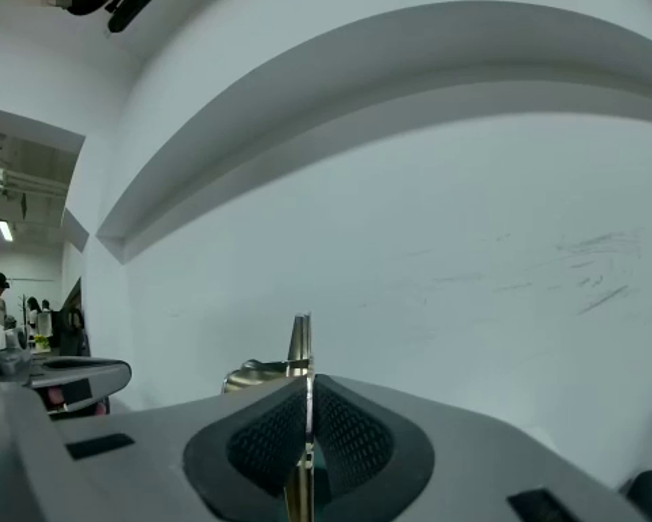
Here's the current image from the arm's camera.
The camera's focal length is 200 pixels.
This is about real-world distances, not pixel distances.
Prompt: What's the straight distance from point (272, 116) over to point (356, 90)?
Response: 0.216 m

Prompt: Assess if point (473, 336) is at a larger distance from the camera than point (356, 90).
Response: No

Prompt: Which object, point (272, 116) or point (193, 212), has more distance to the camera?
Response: Point (193, 212)

